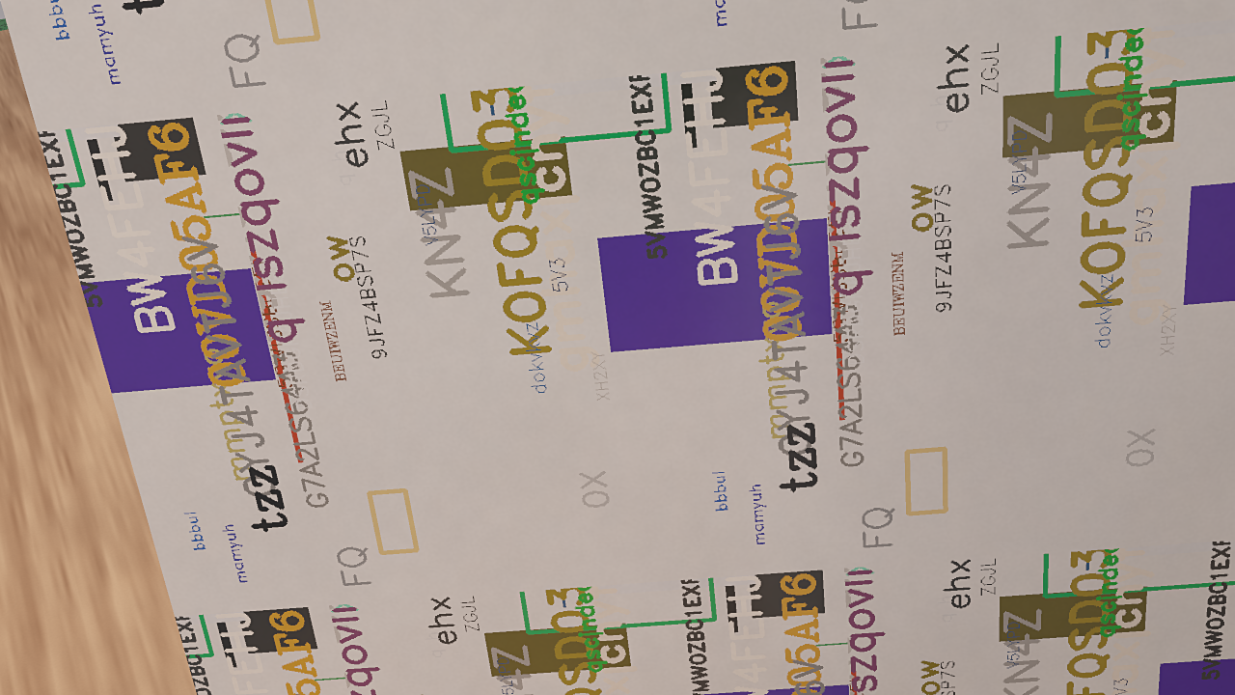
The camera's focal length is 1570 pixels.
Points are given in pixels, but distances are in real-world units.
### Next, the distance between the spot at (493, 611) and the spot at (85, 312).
51.9 centimetres

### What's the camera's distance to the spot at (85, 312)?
74.0 centimetres

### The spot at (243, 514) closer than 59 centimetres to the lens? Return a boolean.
true

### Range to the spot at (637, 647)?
28.2 centimetres

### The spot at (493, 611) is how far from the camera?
27.9 centimetres

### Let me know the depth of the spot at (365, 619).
28.0 centimetres

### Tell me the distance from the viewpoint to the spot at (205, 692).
28.9 centimetres

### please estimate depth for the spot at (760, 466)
26.4 centimetres

